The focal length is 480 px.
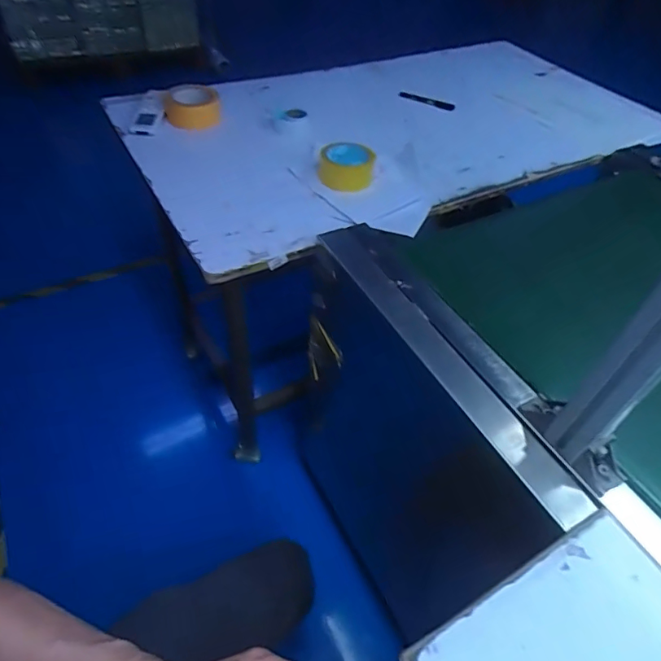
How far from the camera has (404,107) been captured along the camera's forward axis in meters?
1.109

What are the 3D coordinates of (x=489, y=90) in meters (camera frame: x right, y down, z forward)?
(0.409, -0.616, 1.230)

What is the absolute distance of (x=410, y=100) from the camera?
3.711 ft

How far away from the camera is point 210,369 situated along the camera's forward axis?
162.1 centimetres

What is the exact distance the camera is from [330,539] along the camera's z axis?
49.95 inches

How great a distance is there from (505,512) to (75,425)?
5.177ft

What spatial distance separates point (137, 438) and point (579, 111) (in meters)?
1.757

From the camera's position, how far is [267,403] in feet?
3.868

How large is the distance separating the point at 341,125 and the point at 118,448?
1.390 metres

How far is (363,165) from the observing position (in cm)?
86.3

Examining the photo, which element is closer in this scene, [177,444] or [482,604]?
[482,604]

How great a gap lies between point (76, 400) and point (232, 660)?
69.51 inches

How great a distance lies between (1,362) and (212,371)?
0.883m

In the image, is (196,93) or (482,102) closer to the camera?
(196,93)

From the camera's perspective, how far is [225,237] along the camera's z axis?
752 mm

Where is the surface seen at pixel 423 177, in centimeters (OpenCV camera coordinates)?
(17.3, -28.4, 89.1)

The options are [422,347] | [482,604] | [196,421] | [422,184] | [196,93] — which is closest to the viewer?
[482,604]

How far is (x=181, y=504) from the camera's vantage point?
1.593 metres

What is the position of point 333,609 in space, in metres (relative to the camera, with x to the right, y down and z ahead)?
(0.007, 0.678, 1.164)

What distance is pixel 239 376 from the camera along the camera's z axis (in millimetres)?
1588

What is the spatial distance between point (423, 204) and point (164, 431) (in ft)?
4.473

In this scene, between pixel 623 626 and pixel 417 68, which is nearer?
pixel 623 626

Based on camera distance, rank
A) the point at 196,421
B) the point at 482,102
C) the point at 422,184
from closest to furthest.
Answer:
the point at 422,184 → the point at 482,102 → the point at 196,421
